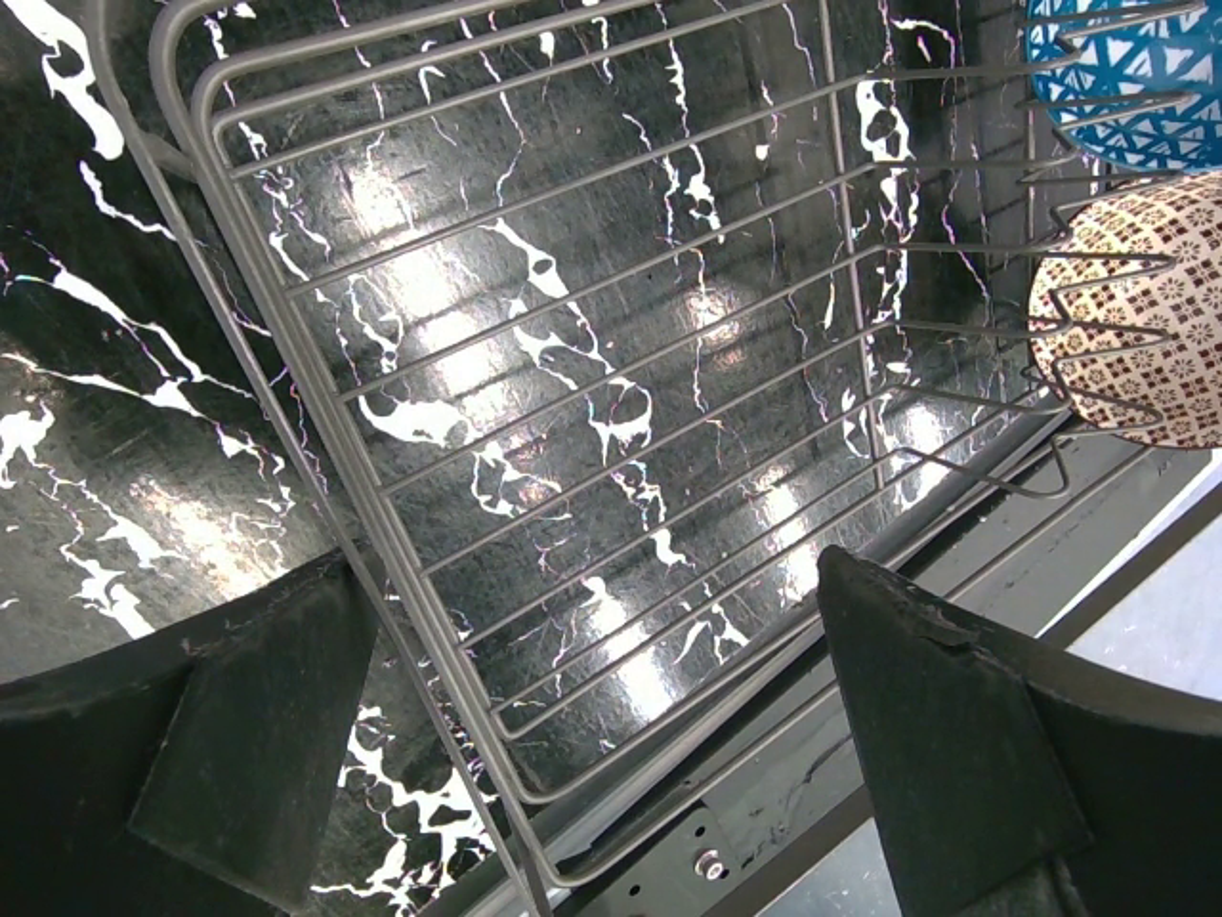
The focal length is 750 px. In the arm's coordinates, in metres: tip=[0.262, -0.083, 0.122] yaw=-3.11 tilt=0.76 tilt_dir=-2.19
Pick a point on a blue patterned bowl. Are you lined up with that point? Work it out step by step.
Blue patterned bowl: pixel (1159, 56)
Spot straight below the gripper: (457, 453)
Error right in the image ≈ 0.248 m
Error up in the image ≈ 0.129 m
Image right, in the arm's axes = (cos(yaw), sin(yaw)) = (cos(-3.11), sin(-3.11)) = (-1.000, -0.032)
Image up, in the arm's axes = (-sin(yaw), cos(yaw)) = (0.032, -1.000)
Move = error right × image right + error up × image up = 0.248 × (-1.000, -0.032) + 0.129 × (0.032, -1.000) = (-0.244, -0.137) m
Target = tip + move = (0.262, -0.083) + (-0.244, -0.137) = (0.018, -0.220) m
Length of the move = √((-0.244)² + (-0.137)²) = 0.280 m
Lined up (within 0.02 m)? 0.280 ≥ 0.02, so no
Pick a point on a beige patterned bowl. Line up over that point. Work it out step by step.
Beige patterned bowl: pixel (1173, 218)
Spot straight below the gripper: (457, 453)
Error right in the image ≈ 0.317 m
Error up in the image ≈ 0.076 m
Image right, in the arm's axes = (cos(yaw), sin(yaw)) = (cos(-3.11), sin(-3.11)) = (-1.000, -0.032)
Image up, in the arm's axes = (-sin(yaw), cos(yaw)) = (0.032, -1.000)
Move = error right × image right + error up × image up = 0.317 × (-1.000, -0.032) + 0.076 × (0.032, -1.000) = (-0.315, -0.086) m
Target = tip + move = (0.262, -0.083) + (-0.315, -0.086) = (-0.053, -0.169) m
Length of the move = √((-0.315)² + (-0.086)²) = 0.327 m
Already lined up (within 0.02 m)? 0.327 ≥ 0.02, so no
